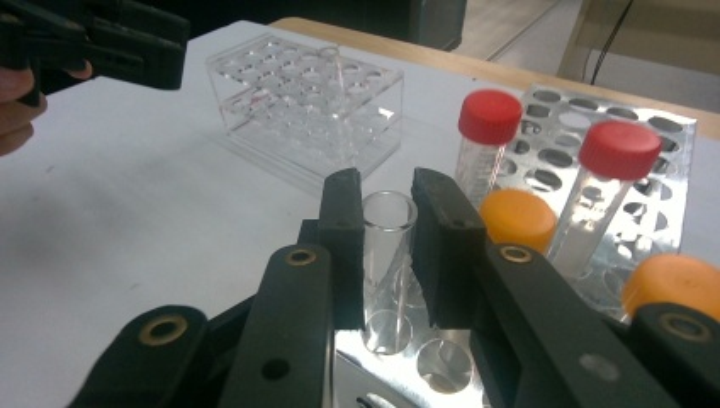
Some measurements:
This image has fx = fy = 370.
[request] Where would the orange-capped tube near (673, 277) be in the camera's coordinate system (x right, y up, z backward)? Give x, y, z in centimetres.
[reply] (7.5, -1.8, -8.8)
